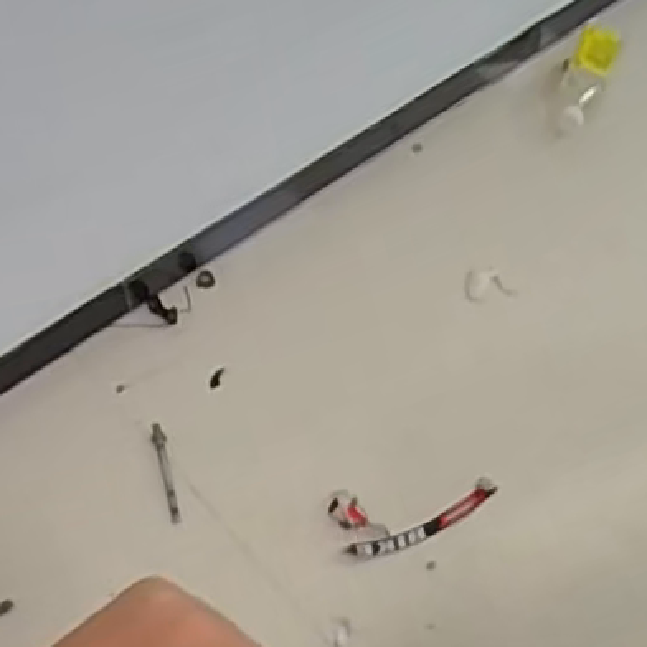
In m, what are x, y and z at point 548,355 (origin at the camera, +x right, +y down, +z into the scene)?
(0.251, 0.037, 1.151)

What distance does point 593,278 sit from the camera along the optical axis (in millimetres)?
1200

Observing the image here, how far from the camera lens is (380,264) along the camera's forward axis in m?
1.202

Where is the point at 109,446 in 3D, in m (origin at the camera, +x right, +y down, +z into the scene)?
(-0.222, 0.128, 1.064)

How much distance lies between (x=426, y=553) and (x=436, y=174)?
0.501 m

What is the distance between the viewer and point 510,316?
1177mm

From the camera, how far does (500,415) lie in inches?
43.96

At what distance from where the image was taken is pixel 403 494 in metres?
1.030

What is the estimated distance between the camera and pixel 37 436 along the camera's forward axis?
107.3 cm

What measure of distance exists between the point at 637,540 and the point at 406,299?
0.366 metres

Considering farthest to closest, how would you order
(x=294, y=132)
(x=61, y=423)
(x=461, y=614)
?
(x=294, y=132) > (x=61, y=423) > (x=461, y=614)

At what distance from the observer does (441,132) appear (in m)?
1.322

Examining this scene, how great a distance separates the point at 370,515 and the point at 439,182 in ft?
1.494

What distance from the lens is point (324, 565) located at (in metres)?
0.993

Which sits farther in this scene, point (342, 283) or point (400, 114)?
point (400, 114)

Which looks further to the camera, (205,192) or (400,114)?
(400,114)

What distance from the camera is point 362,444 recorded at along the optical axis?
1058 millimetres

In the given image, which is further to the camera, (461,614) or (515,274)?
(515,274)

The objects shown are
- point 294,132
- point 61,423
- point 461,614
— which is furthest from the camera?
point 294,132

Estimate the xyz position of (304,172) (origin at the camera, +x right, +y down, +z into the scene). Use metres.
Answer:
(-0.022, -0.173, 1.244)

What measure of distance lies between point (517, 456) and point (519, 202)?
1.071 feet

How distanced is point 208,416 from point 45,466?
0.175 meters

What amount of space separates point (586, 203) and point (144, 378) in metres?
0.561
